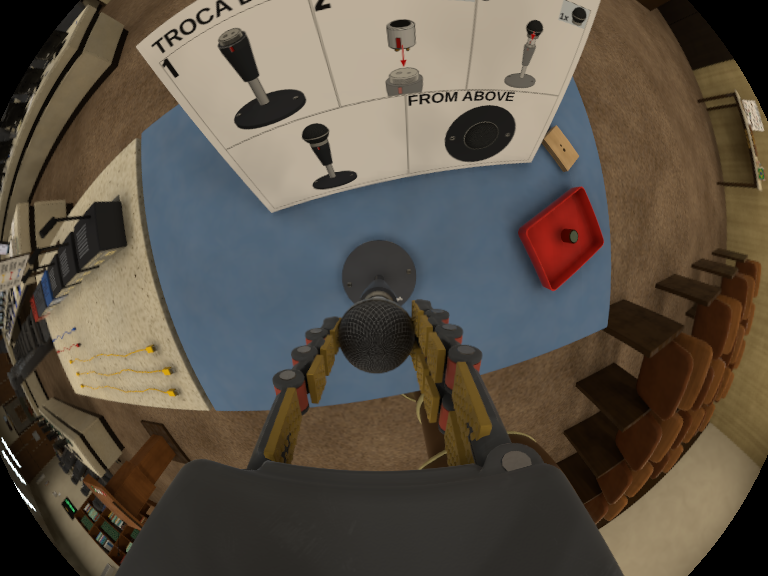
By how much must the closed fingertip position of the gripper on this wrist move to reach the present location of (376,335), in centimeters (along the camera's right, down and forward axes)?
(0.1, -0.7, -1.9)

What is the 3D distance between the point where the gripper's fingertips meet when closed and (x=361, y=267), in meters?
0.203

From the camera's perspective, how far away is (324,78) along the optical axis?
0.169 m

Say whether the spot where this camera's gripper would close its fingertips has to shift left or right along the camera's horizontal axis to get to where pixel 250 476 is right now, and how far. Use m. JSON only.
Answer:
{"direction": "left", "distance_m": 0.023}

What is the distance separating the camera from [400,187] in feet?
1.130

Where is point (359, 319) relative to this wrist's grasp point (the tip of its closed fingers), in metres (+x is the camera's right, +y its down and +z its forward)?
(-0.010, -0.016, -0.014)

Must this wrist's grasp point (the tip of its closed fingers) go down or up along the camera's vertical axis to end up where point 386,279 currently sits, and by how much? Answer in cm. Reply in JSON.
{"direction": "up", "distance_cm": 4.7}

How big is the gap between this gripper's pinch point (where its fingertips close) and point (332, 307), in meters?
0.233

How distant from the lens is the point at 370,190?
1.131 feet

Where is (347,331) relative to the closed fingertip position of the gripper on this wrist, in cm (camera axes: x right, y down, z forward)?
(-1.7, -0.8, -1.2)

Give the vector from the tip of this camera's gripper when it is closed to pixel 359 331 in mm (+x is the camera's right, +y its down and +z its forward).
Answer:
(-10, -9, -17)

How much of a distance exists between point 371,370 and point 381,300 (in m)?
0.046

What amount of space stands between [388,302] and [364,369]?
0.046 metres

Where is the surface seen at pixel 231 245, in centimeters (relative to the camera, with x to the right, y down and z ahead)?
(-25.0, -7.0, 35.9)

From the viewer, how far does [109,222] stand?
29.0 cm

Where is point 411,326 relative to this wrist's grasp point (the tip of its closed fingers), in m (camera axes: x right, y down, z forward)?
(0.023, -0.010, -0.003)

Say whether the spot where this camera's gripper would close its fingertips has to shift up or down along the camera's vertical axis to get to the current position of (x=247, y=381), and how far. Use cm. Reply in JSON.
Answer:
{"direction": "down", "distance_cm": 14.8}

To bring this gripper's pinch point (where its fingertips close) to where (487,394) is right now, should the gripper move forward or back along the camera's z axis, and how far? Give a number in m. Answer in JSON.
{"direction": "back", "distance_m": 0.089}

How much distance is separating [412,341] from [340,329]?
0.048 metres

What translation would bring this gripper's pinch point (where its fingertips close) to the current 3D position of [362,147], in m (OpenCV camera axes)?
(-0.020, -0.201, 0.102)
